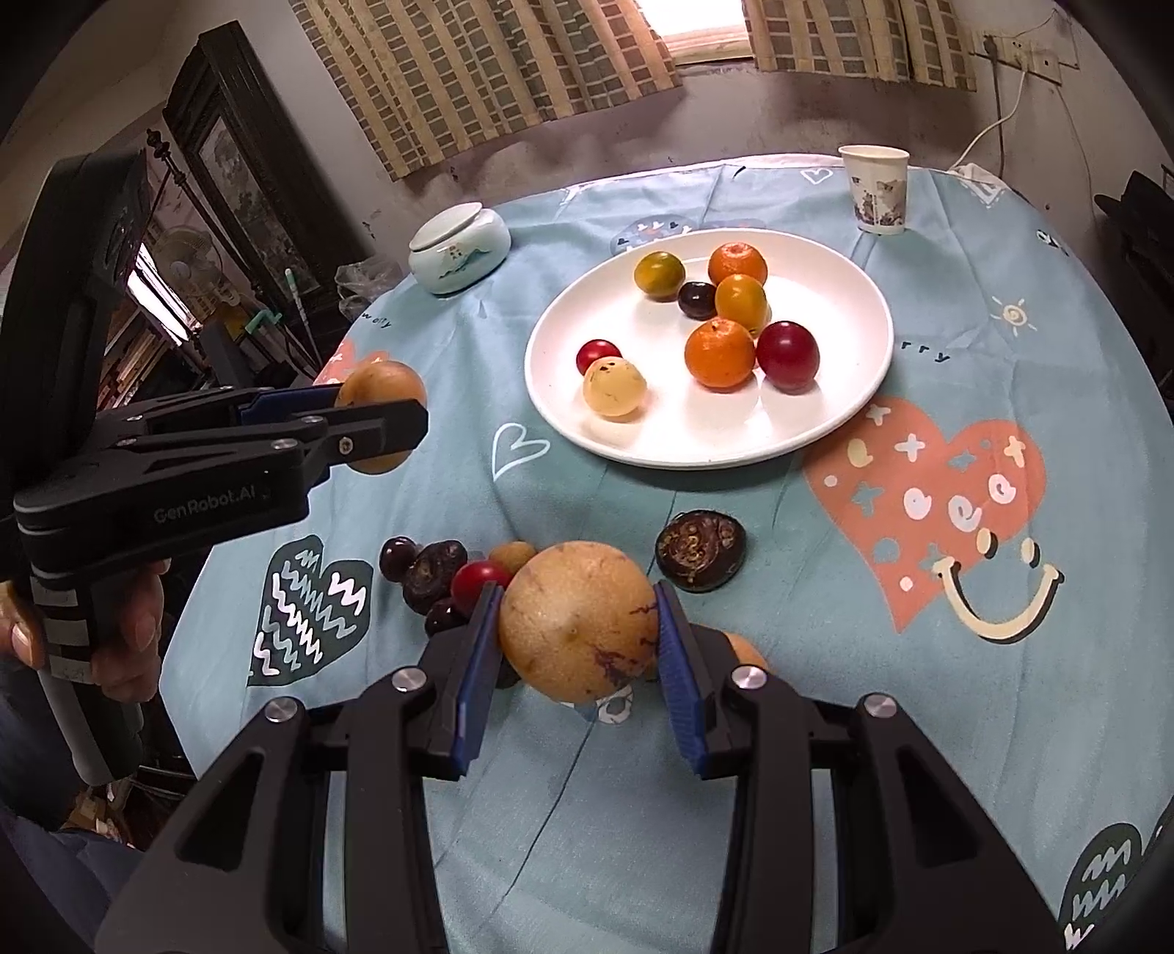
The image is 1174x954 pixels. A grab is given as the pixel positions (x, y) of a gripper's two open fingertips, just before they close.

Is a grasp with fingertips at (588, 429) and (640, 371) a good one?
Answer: Yes

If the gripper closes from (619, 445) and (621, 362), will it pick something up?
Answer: Yes

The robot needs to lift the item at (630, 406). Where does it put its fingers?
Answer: [[560, 405], [682, 379]]

